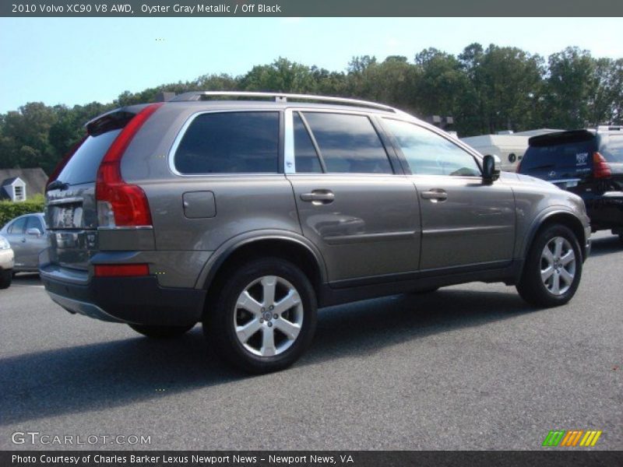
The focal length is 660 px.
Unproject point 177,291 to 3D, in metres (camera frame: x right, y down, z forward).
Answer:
(-0.85, 0.37, 4.20)

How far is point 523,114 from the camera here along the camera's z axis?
6919cm

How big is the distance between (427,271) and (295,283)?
1.35 m

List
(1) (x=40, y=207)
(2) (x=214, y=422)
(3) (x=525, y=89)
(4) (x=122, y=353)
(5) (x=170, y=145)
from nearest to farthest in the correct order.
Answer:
1. (2) (x=214, y=422)
2. (5) (x=170, y=145)
3. (4) (x=122, y=353)
4. (1) (x=40, y=207)
5. (3) (x=525, y=89)

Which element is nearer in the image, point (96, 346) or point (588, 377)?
point (588, 377)

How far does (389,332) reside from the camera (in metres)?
5.69

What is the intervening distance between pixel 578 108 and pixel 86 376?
221 feet

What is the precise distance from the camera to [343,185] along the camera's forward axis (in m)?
4.92

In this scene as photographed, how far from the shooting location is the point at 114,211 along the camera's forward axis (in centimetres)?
409

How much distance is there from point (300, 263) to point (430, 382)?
1248 millimetres

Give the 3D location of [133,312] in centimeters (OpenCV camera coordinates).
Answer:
(-111, 49, 414)

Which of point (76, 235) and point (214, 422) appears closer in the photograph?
point (214, 422)

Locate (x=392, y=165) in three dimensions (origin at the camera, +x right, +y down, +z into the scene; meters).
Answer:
(0.66, -0.55, 5.36)

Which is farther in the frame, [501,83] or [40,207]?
[501,83]

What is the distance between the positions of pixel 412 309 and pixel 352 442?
3469 millimetres

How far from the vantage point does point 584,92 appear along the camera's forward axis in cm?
6475

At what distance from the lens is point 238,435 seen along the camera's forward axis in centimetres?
349

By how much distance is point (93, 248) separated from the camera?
4203 millimetres

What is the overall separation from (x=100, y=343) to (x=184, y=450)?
111 inches

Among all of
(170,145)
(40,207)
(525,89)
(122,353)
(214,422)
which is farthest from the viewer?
(525,89)

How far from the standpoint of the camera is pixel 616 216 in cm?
1035

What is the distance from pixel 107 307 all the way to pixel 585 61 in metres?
68.5

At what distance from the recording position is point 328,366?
15.6 feet
